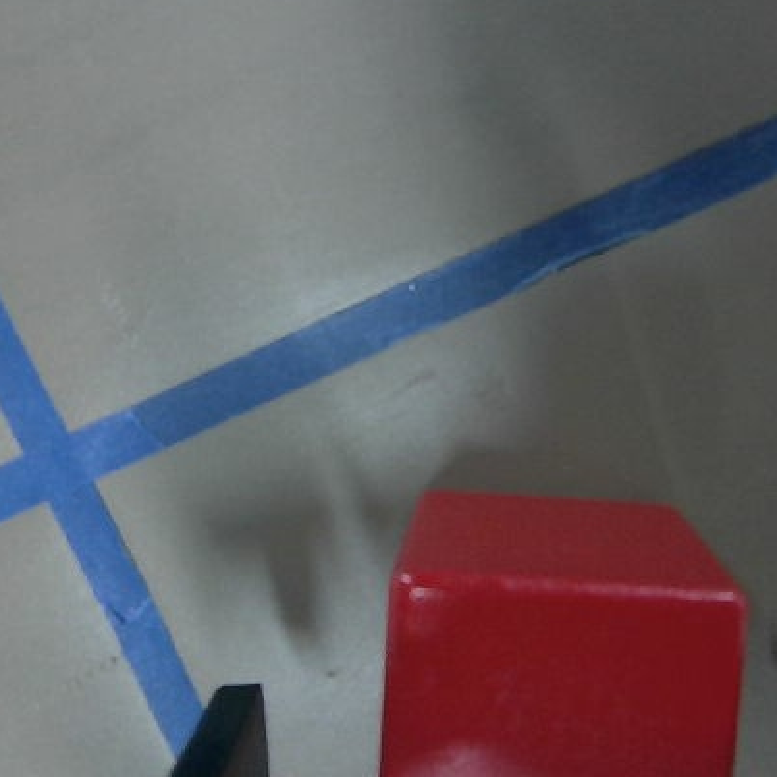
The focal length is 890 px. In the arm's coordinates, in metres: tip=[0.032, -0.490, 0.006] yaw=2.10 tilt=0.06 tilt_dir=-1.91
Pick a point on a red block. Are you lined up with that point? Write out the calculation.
Red block: at (569, 675)
Where the gripper would land: (529, 700)
Gap right in the picture ≈ 0.004 m
Gap up in the picture ≈ 0.019 m
Picture right, in the arm's axes = (cos(yaw), sin(yaw)) = (cos(2.10), sin(2.10)) = (-0.505, 0.863)
Picture up, in the arm's axes = (-sin(yaw), cos(yaw)) = (-0.863, -0.505)
Move = gap right × picture right + gap up × picture up = 0.004 × (-0.505, 0.863) + 0.019 × (-0.863, -0.505) = (-0.018, -0.006) m
Target = tip + move = (0.032, -0.490) + (-0.018, -0.006) = (0.014, -0.496) m
Length of the move = √((-0.018)² + (-0.006)²) = 0.019 m
Lined up (within 0.02 m)? 0.019 < 0.02, so yes
